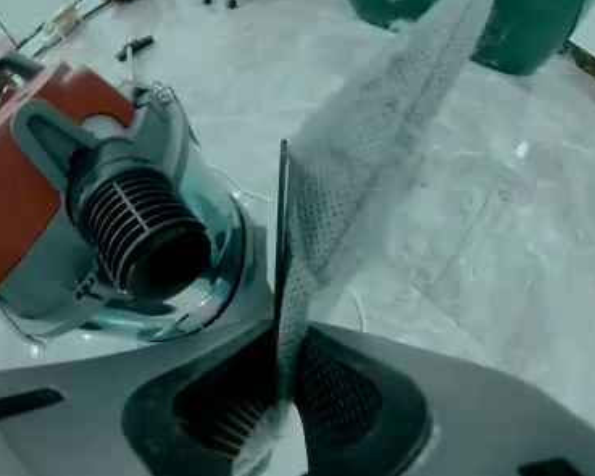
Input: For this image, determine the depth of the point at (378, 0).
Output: ~25.8 in
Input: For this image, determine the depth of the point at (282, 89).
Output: ~27.0 in
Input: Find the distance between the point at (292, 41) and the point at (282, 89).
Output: ~13.8 in
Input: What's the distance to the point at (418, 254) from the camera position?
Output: ~17.9 in
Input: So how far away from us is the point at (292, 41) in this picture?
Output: ~31.7 in
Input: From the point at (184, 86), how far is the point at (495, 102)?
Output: ~43.1 in
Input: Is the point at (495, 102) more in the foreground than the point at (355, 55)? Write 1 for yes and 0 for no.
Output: 1
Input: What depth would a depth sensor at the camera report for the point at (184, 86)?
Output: ~30.8 in
